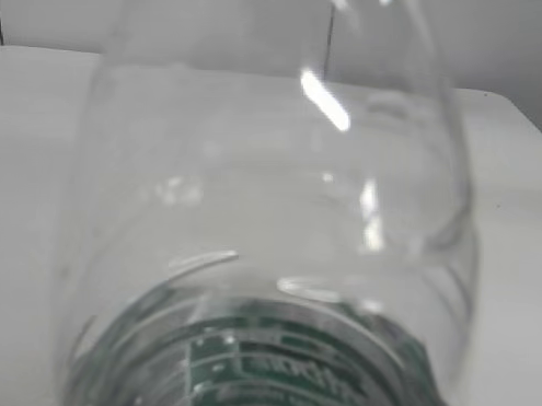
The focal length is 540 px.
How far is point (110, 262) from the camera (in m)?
0.288
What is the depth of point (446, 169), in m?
0.426
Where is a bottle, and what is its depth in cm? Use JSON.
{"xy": [264, 281], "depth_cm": 27.5}
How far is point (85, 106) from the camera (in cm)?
49.7
